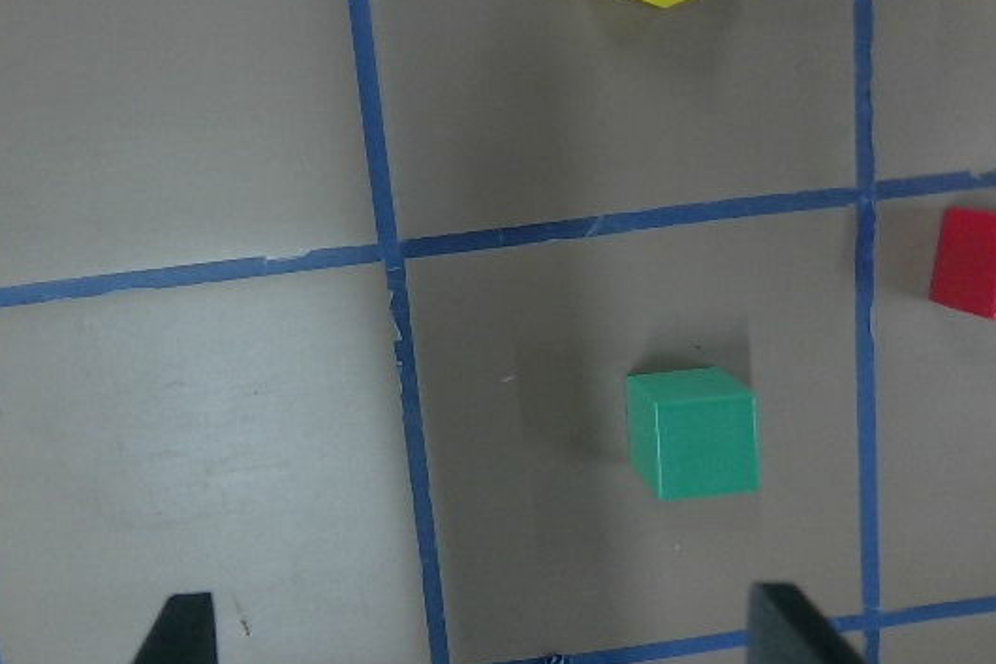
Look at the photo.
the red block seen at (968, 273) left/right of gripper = Right.
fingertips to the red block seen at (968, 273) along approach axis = 276mm.
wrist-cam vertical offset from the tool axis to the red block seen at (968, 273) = Up 39mm.
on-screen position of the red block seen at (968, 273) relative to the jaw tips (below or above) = Above.
